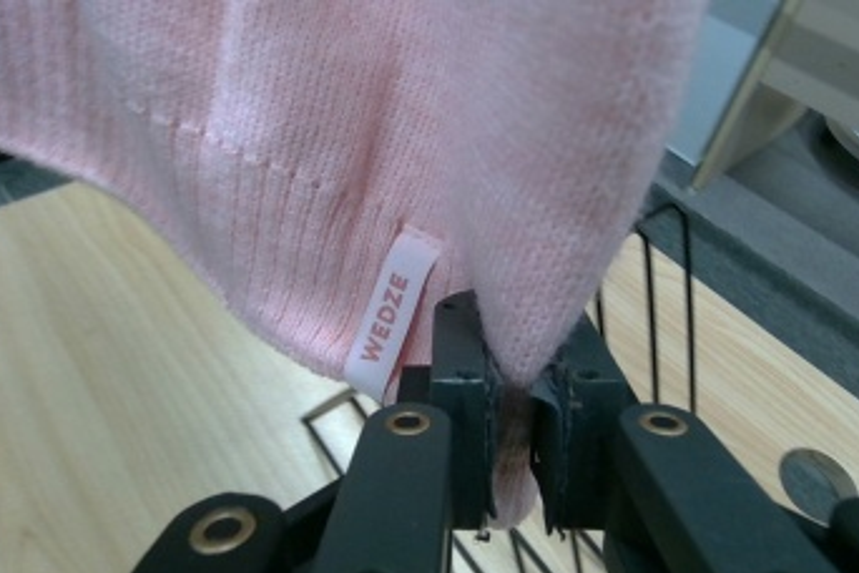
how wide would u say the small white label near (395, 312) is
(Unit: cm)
Best guess: 1.2 cm.
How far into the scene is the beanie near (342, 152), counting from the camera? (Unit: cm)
The depth is 12.4 cm.
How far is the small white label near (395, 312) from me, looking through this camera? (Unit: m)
Somewhere near 0.131 m.
